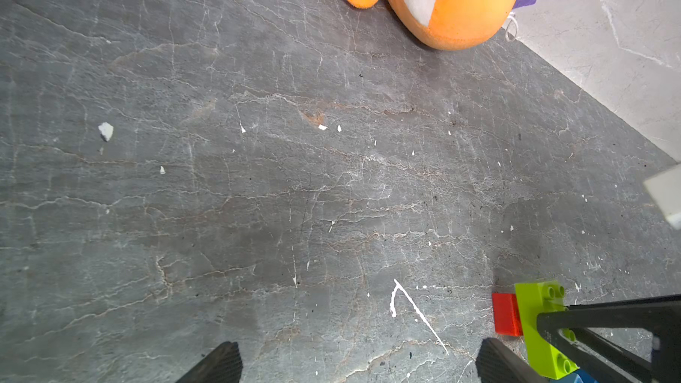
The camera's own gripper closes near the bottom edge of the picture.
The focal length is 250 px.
<question>From the wrist camera view, is the lime-green brick at column 538, row 296 on the gripper's left side? Answer yes or no.</question>
<answer>No</answer>
<question>Is the small red plastic brick at column 506, row 314 left or right of the robot hand?</question>
<answer>Right</answer>
<question>If the hand keeps moving straight where it points, how far until the fingertips are level with the small red plastic brick at column 506, row 314?</question>
<answer>Roughly 9.3 centimeters</answer>
<question>Distance the end effector must still advance to draw even with the lime-green brick at column 538, row 296?</question>
<answer>Roughly 8.4 centimeters</answer>
